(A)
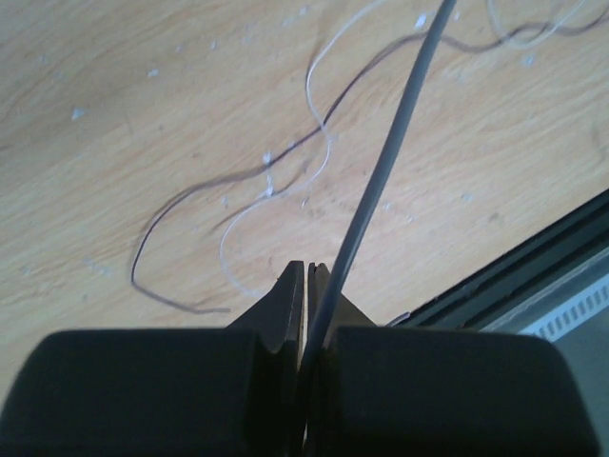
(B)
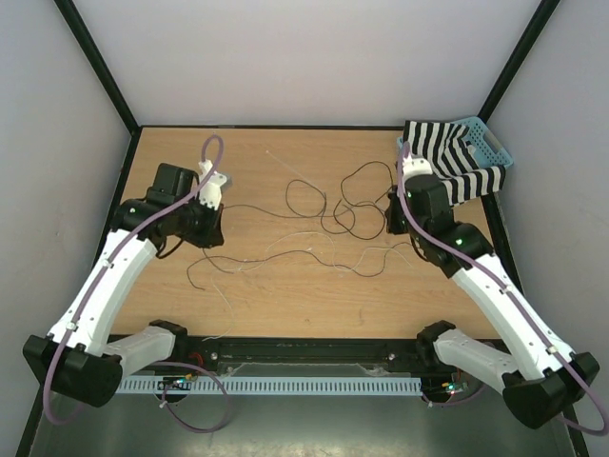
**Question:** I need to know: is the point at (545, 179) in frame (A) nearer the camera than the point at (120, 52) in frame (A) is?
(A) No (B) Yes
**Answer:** (A) No

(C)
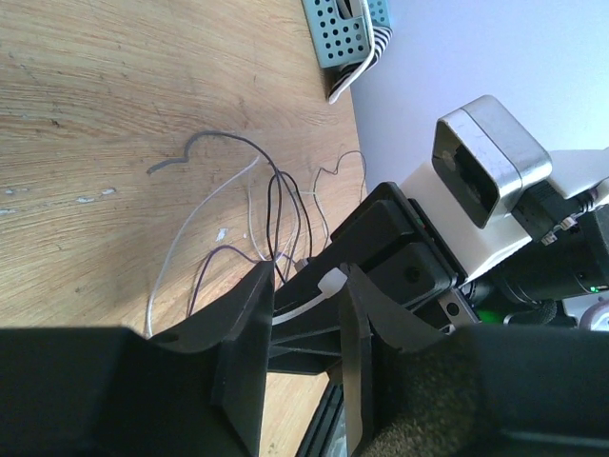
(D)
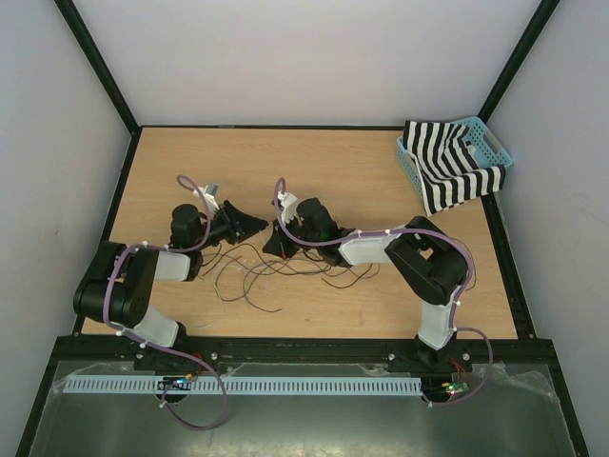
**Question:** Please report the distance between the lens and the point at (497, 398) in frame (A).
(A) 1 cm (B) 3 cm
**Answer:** (B) 3 cm

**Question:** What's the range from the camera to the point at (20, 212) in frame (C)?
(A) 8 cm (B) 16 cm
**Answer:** (B) 16 cm

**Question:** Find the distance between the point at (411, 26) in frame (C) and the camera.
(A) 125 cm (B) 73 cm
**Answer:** (B) 73 cm

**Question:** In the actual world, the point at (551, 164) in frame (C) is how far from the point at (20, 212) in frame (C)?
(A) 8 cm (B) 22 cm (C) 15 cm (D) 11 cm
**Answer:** (B) 22 cm

